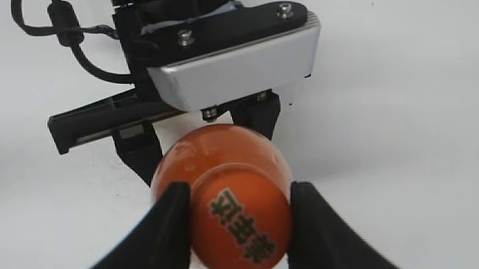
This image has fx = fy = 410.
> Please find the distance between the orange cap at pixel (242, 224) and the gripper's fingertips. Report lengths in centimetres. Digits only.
1.1
